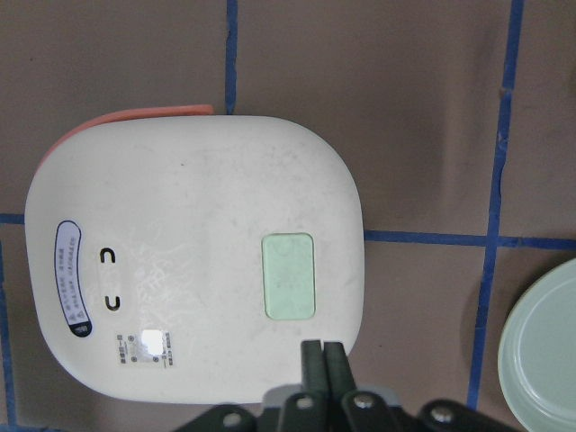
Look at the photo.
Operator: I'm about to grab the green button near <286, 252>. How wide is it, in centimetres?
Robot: 2.5 centimetres.
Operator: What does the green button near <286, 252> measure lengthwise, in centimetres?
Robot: 4.4 centimetres.
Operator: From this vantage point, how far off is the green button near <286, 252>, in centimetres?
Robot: 20.7 centimetres.
